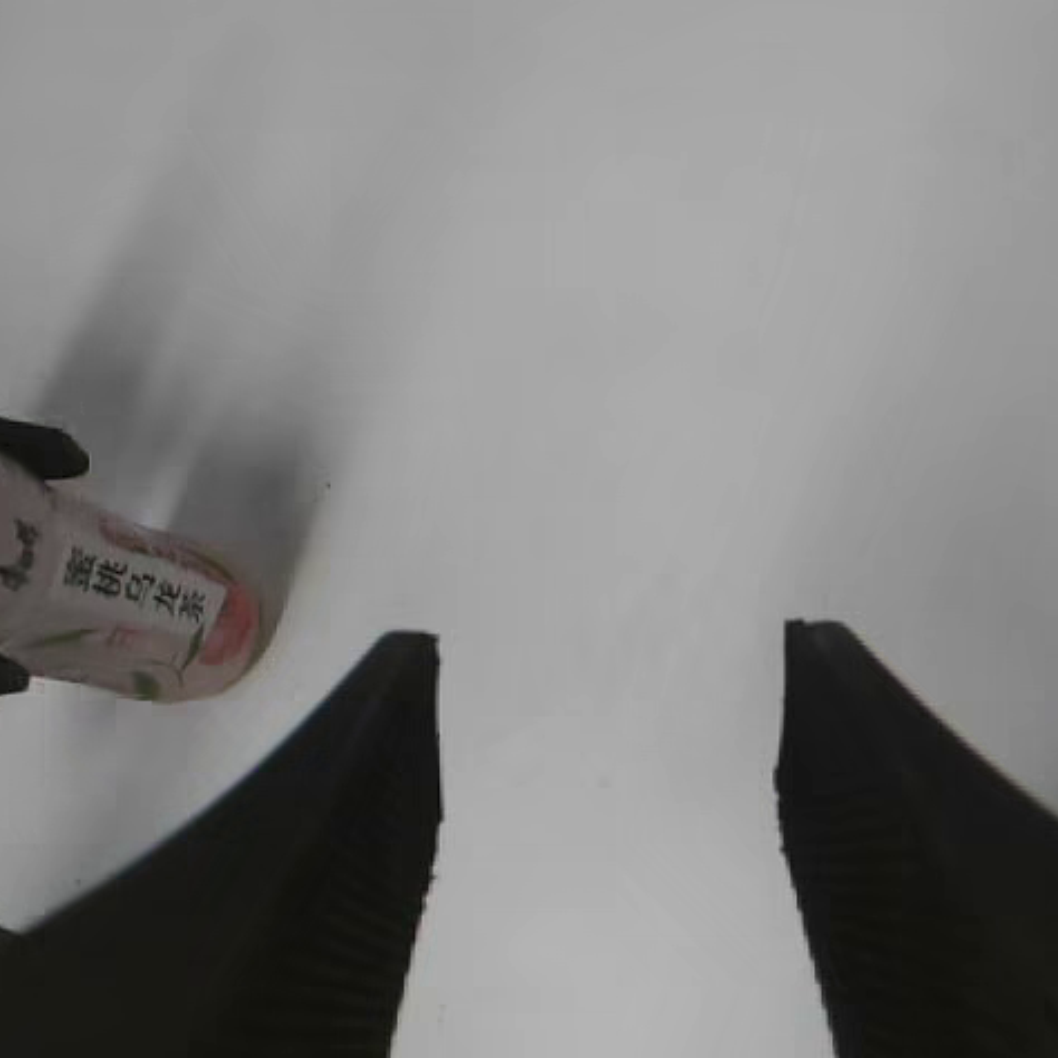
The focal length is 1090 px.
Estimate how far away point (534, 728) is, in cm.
42.2
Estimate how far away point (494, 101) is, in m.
0.491
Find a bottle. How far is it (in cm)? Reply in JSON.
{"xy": [92, 599], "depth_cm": 34.3}
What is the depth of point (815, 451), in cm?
42.7
